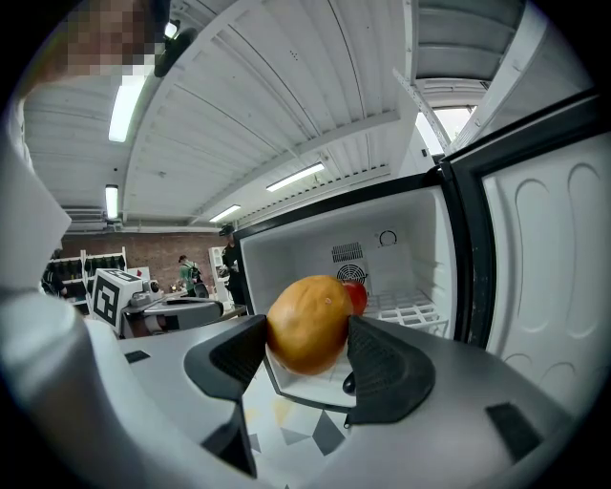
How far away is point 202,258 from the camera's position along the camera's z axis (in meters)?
3.98

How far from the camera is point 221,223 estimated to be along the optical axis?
14.486ft

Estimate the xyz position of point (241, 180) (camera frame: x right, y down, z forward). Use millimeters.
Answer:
(-1304, -1304, 2646)

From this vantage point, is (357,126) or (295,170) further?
(295,170)

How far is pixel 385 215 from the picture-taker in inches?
10.80

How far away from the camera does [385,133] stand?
1943 millimetres

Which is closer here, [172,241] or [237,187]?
[237,187]

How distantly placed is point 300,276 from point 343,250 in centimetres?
16.0

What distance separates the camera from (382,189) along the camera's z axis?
0.598 ft

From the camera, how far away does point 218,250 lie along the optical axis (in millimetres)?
4314

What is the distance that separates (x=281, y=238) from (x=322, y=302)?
0.876 feet

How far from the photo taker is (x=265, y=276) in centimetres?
34.0

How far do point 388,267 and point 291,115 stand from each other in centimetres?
208.0

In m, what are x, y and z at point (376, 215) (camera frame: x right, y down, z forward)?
(0.140, -0.057, 0.265)

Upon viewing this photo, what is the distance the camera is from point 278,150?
2130 mm

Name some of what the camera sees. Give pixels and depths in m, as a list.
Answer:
- apple [357,296]: 0.234 m
- orange fruit [307,323]: 0.085 m

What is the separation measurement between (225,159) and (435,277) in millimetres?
2758

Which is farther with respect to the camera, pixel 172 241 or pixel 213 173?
pixel 172 241
